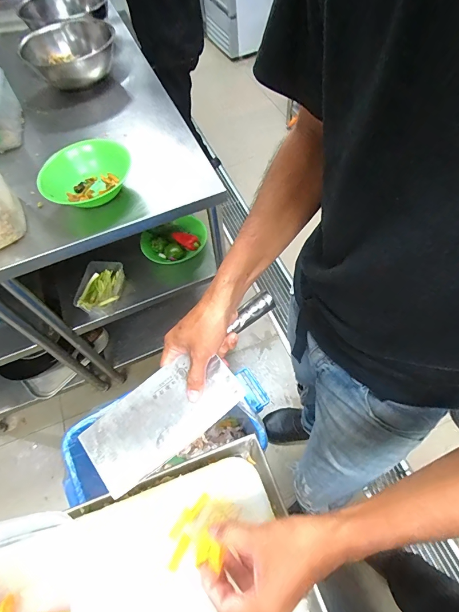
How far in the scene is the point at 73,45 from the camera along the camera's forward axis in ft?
3.410

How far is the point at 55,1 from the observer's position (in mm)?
1183

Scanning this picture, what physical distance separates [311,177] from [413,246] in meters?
0.179

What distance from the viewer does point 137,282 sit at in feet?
3.686

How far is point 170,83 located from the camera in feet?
3.716

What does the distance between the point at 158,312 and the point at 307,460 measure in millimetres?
886

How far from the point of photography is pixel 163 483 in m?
0.482

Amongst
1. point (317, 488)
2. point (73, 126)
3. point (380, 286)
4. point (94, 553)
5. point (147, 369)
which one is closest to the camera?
point (380, 286)

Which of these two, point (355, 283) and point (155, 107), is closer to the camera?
point (355, 283)

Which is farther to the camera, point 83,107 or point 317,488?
point 83,107

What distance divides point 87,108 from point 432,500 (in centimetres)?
128.2

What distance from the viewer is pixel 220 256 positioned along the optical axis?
43.62 inches

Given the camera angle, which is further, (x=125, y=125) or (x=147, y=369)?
(x=147, y=369)

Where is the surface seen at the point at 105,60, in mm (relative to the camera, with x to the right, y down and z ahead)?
(-378, -750, 1035)

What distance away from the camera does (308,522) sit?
352mm

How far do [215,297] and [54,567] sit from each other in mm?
411

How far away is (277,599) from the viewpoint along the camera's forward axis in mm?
327

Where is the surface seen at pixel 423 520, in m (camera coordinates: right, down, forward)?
(0.177, 0.196, 0.310)

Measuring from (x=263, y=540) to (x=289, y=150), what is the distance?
44.4cm

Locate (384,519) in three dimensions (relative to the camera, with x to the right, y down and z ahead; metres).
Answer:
(0.148, 0.204, 0.324)

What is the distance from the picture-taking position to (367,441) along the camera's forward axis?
1.883 feet

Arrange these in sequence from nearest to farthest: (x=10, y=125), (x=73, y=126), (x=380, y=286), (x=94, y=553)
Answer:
(x=380, y=286), (x=94, y=553), (x=10, y=125), (x=73, y=126)

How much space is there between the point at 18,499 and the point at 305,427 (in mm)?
1031
